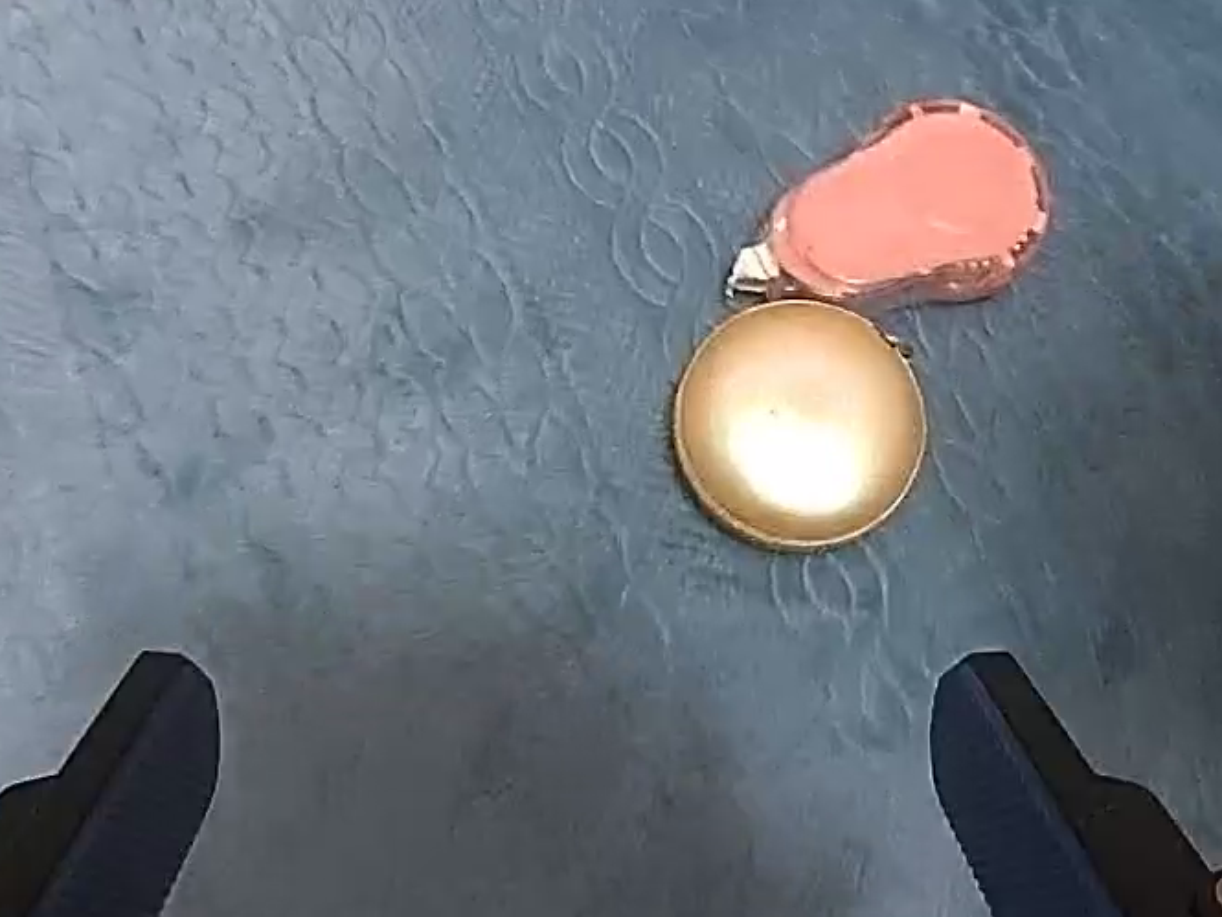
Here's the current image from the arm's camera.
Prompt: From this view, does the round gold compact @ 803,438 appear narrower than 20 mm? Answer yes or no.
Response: No.

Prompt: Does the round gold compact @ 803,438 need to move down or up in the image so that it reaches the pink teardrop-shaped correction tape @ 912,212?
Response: Up.

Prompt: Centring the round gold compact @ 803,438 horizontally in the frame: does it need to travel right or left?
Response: Left.

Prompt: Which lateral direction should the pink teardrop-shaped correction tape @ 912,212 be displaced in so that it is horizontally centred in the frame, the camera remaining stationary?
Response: Left.

